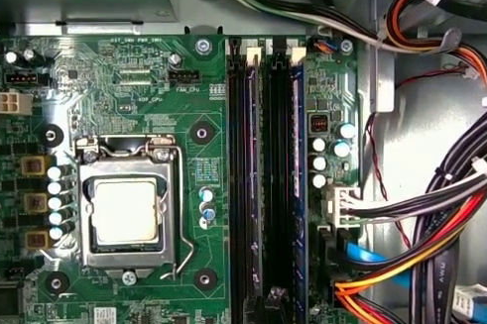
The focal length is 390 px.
range to the square metal processor socket - 19.4 cm
width of the square metal processor socket - 3.1 cm
